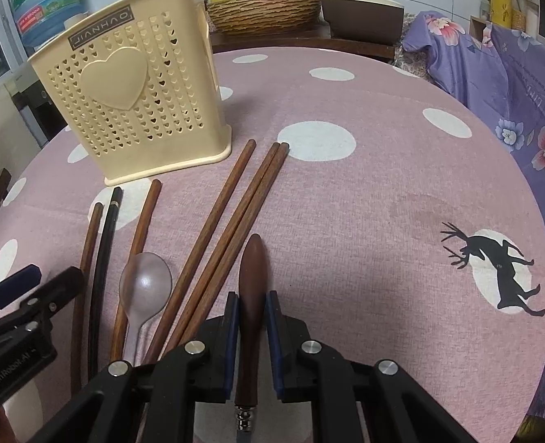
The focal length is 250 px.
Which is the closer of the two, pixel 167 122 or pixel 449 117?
pixel 167 122

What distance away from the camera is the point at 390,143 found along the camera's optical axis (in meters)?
0.210

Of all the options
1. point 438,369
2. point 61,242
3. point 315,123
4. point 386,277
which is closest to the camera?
point 438,369

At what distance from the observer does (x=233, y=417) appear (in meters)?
0.091

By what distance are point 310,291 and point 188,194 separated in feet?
0.388

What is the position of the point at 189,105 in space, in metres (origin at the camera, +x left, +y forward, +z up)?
(0.060, 0.166, 0.087)

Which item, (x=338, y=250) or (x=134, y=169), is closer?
(x=338, y=250)

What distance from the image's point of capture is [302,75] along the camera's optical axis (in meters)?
0.332

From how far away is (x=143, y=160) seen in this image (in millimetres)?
198

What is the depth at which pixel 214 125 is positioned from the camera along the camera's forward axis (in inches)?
7.39

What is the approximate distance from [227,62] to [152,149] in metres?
0.353

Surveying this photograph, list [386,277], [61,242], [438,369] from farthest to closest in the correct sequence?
[61,242] → [386,277] → [438,369]

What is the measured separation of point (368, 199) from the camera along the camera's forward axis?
168 millimetres

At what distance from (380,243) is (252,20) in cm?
74.4

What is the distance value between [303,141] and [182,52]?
0.419 ft

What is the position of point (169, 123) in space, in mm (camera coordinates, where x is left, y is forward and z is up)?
(79, 175, 78)

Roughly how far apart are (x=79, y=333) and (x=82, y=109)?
16.9 cm

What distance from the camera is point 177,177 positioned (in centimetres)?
20.2

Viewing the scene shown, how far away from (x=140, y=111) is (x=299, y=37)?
619mm

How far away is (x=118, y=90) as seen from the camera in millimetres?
140

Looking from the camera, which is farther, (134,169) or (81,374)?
(134,169)

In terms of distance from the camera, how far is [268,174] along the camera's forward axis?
0.184 metres

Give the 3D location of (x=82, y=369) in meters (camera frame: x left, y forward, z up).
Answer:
(0.118, 0.102, -0.092)
